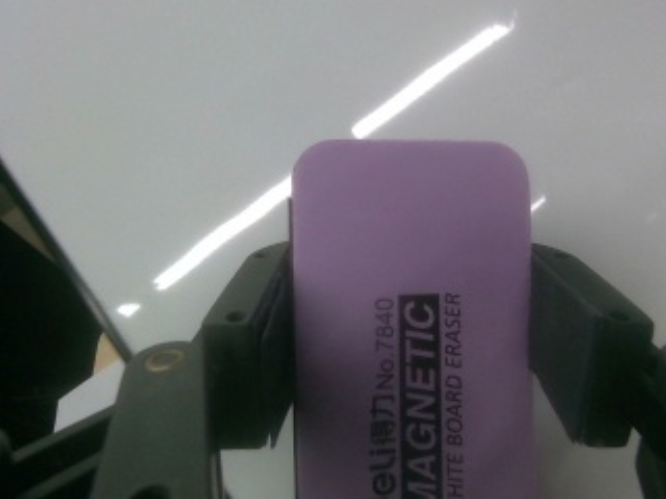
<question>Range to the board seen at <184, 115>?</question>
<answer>12.6 cm</answer>
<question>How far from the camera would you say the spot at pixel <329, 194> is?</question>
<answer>8.7 cm</answer>
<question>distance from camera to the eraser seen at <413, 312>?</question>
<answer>8.5 cm</answer>
